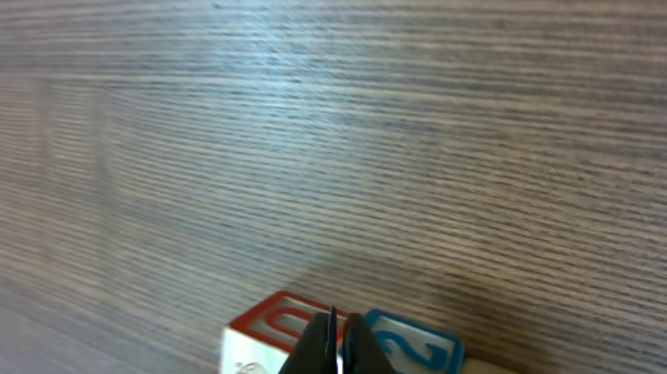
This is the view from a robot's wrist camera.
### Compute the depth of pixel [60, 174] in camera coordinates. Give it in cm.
18.5

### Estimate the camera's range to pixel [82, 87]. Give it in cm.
17.2

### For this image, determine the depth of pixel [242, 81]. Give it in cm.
13.9

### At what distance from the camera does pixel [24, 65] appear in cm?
18.5

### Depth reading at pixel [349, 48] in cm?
12.3

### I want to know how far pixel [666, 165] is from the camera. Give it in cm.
9.5

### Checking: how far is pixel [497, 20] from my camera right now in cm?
10.6

